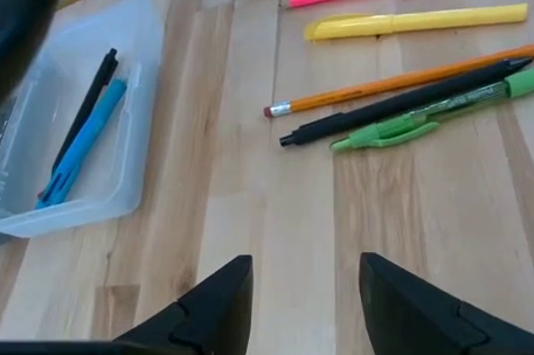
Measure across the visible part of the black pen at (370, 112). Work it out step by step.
Real size ≈ 14.7 cm
Edge pixels: (279, 142), (531, 61)
Size in the image = √((531 - 279)² + (142 - 61)²) = 265 px
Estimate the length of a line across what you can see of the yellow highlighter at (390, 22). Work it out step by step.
Real size ≈ 13.8 cm
Edge pixels: (306, 29), (527, 11)
Size in the image = √((527 - 306)² + (29 - 11)²) = 222 px
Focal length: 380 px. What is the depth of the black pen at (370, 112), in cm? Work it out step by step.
Depth = focal length · real size / size in the image = 380 · 14.7 / 265 = 21.1 cm
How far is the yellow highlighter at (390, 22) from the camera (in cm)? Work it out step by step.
Depth = focal length · real size / size in the image = 380 · 13.8 / 222 = 23.6 cm
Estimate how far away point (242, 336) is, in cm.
8.8
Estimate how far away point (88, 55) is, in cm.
38.9
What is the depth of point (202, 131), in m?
0.287
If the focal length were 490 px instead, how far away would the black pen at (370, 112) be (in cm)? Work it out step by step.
Depth = focal length · real size / size in the image = 490 · 14.7 / 265 = 27.2 cm
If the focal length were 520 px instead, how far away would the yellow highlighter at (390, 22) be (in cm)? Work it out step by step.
Depth = focal length · real size / size in the image = 520 · 13.8 / 222 = 32.3 cm
